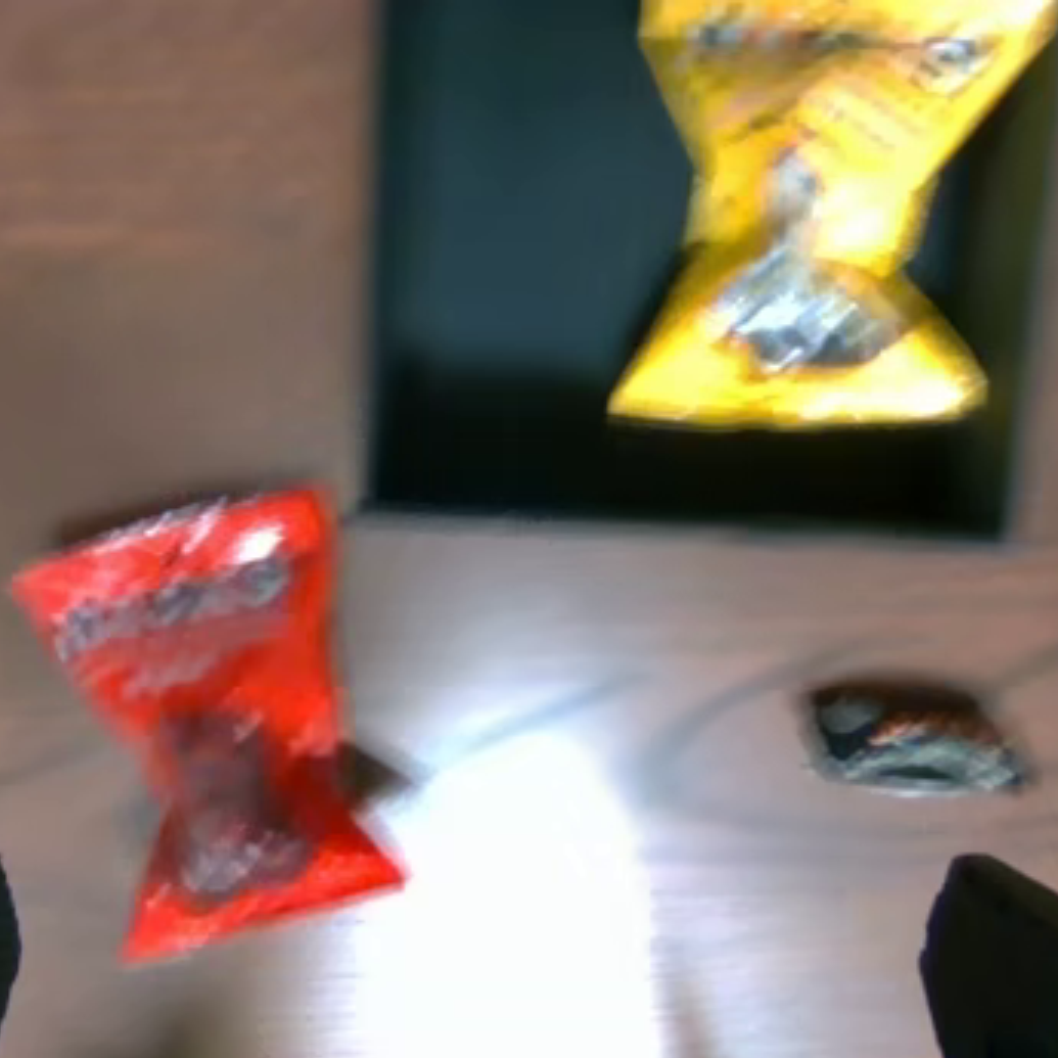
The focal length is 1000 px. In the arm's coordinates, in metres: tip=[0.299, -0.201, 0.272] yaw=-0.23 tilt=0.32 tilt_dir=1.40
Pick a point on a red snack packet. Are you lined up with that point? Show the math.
Red snack packet: pixel (179, 608)
Spot straight below the gripper: (472, 536)
Offset right in the picture ≈ -0.106 m
Offset up in the picture ≈ -0.025 m
Picture right, in the arm's axes = (cos(yaw), sin(yaw)) = (cos(-0.23), sin(-0.23)) = (0.974, -0.228)
Picture up, in the arm's axes = (-sin(yaw), cos(yaw)) = (0.228, 0.974)
Move = offset right * picture right + offset up * picture up = -0.106 * (0.974, -0.228) + (-0.025) * (0.228, 0.974) = (-0.109, 0.000) m
New position = tip + move = (0.299, -0.201) + (-0.109, 0.000) = (0.190, -0.201) m
Length of the move = sqrt((-0.109)^2 + 0.000^2) = 0.109 m
Lined up (within 0.02 m)? 0.109 >= 0.02, so no
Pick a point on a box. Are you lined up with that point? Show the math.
Box: pixel (532, 157)
Spot straight below the gripper: (472, 536)
Offset right in the picture ≈ 0.020 m
Offset up in the picture ≈ 0.136 m
Picture right, in the arm's axes = (cos(yaw), sin(yaw)) = (cos(-0.23), sin(-0.23)) = (0.974, -0.228)
Picture up, in the arm's axes = (-sin(yaw), cos(yaw)) = (0.228, 0.974)
Move = offset right * picture right + offset up * picture up = 0.020 * (0.974, -0.228) + 0.136 * (0.228, 0.974) = (0.050, 0.128) m
New position = tip + move = (0.299, -0.201) + (0.050, 0.128) = (0.349, -0.073) m
Length of the move = sqrt(0.050^2 + 0.128^2) = 0.137 m
Lined up (within 0.02 m)? 0.137 >= 0.02, so no
